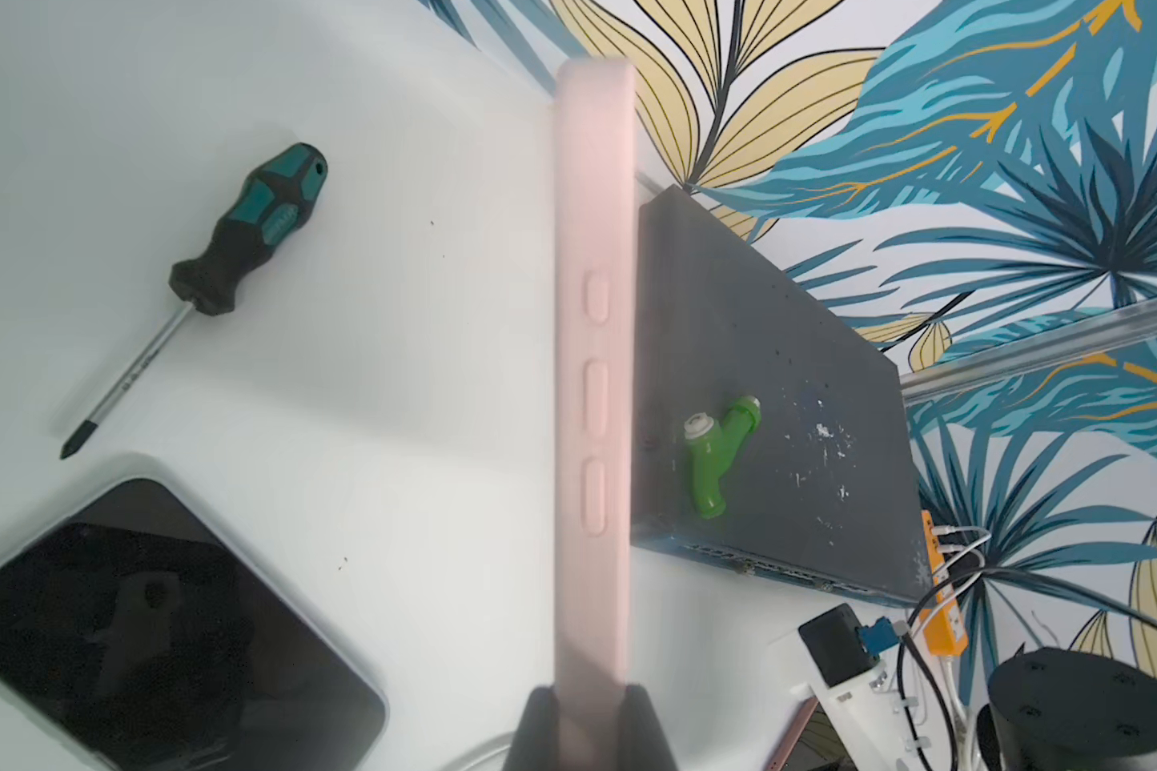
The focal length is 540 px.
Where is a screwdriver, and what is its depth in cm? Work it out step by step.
Pixel: (216, 274)
Edge pixels: (60, 457), (317, 150)
Apparent span = √((317 − 60)² + (457 − 150)²) = 400 px
Real span ≈ 17.0 cm
Depth = focal length × real span / apparent span = 540 × 17.0 / 400 = 22.9 cm
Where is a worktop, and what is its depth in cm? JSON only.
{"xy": [399, 465], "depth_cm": 29.0}
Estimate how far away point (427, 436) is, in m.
0.30
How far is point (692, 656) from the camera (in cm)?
39.4
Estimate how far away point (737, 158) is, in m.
0.51
